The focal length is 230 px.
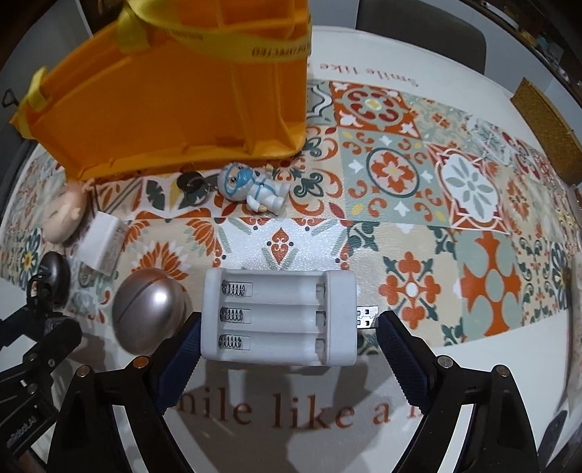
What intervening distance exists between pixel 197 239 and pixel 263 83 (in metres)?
0.116

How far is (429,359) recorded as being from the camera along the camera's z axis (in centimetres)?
6.8

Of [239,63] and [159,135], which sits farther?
[159,135]

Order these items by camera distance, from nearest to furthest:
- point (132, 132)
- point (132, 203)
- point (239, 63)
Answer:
point (239, 63)
point (132, 132)
point (132, 203)

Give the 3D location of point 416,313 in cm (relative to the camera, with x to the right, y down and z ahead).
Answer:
(8.6, 5.2, 13.5)

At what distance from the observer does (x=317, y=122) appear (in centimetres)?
20.4

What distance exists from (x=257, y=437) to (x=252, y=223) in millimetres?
149

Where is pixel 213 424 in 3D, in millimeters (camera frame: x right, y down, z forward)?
(-52, 124, 109)

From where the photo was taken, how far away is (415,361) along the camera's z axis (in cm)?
6.9

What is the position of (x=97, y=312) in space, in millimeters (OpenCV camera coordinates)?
(-166, 61, 137)

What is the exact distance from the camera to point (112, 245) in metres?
0.144

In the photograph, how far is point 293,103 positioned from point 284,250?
0.372 ft

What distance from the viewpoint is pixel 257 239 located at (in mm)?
158

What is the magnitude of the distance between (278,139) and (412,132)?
0.482 ft

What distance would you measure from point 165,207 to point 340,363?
0.171m

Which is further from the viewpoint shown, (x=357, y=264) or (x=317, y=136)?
(x=317, y=136)

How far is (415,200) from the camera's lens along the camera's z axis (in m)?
0.169

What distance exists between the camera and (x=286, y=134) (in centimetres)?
15.9

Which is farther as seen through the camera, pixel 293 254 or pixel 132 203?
pixel 132 203

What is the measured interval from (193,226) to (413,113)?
10.36 inches

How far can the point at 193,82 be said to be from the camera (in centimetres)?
11.2

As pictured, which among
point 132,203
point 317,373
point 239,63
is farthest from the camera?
point 132,203

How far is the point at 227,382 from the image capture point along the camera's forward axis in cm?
12.1
